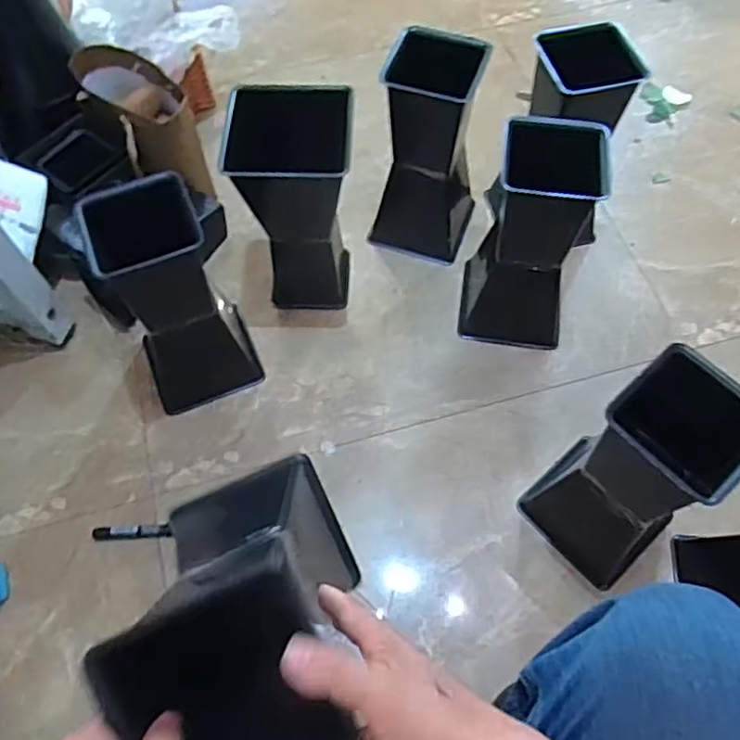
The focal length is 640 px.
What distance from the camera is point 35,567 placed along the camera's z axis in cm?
80.6

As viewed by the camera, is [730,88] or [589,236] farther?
[730,88]

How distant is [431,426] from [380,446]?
7.7 centimetres

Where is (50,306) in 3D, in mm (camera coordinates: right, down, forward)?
(-448, -89, 901)

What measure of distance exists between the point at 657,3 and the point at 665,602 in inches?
53.08

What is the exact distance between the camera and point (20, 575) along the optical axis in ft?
2.632

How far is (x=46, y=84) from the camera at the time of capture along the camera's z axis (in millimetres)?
968

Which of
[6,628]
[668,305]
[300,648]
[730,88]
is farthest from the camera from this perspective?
[730,88]

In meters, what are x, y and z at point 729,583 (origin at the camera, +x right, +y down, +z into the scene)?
(0.395, 0.235, 0.707)

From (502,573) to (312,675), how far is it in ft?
1.742

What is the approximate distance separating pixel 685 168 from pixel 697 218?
0.104 m

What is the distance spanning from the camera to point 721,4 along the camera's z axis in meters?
1.306

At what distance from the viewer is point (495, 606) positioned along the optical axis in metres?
0.785

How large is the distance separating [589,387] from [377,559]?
1.257 ft

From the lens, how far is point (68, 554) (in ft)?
2.668

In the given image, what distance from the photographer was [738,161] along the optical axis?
110.9 cm

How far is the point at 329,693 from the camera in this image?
316mm

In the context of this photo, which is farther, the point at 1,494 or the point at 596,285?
the point at 596,285

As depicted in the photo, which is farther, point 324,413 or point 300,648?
point 324,413

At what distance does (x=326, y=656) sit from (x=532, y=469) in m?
0.588

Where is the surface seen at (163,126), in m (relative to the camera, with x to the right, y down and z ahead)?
(-0.300, -0.354, 0.936)

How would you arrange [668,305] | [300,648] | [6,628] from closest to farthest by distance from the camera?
[300,648] → [6,628] → [668,305]

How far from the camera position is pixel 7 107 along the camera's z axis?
0.931 meters
